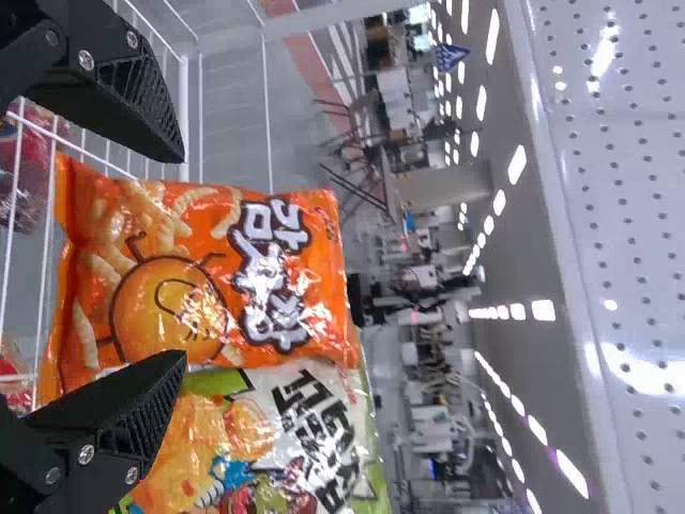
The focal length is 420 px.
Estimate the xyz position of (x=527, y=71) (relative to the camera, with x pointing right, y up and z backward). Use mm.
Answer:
(161, 164, -374)

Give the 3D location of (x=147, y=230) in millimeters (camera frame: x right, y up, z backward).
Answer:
(-137, 16, -287)

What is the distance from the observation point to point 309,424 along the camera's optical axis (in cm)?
32.8

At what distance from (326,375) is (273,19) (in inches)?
14.46

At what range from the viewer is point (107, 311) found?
10.47 inches

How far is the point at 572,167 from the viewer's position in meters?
0.352

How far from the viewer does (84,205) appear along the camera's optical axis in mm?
284

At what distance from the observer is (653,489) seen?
29.7 cm

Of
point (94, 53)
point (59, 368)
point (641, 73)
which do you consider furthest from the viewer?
point (641, 73)

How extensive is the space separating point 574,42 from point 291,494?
0.442 m

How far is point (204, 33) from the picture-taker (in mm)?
464

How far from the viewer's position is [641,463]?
11.87 inches

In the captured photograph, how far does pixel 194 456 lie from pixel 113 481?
0.194 meters

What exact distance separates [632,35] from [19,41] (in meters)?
0.441

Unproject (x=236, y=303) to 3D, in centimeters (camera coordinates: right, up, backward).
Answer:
(-8.1, -3.6, -30.7)

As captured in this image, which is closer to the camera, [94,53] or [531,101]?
[94,53]

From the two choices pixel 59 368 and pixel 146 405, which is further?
pixel 59 368

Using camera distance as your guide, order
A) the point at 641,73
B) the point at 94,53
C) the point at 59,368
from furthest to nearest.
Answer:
the point at 641,73
the point at 59,368
the point at 94,53

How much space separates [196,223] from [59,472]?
0.765 ft

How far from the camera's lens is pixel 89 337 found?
26.2 centimetres

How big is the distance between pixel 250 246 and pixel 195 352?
0.284ft

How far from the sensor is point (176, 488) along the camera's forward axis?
10.75 inches

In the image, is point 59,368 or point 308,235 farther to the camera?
point 308,235
